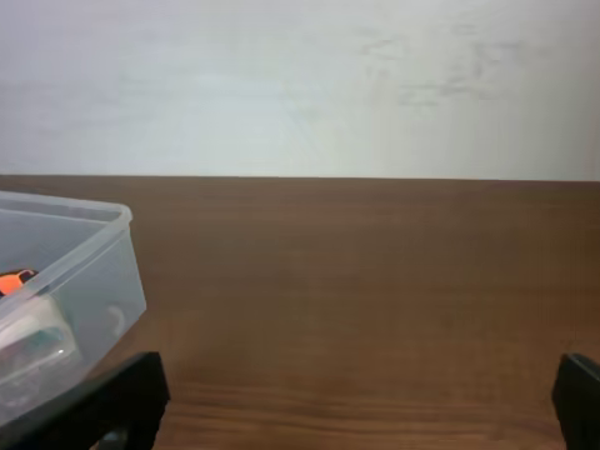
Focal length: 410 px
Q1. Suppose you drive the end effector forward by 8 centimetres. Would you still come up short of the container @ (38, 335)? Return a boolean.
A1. true

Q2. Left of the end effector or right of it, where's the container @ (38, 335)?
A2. left

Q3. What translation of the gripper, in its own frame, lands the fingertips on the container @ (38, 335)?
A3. left: 20.2 centimetres, then down: 10.0 centimetres, then forward: 12.9 centimetres

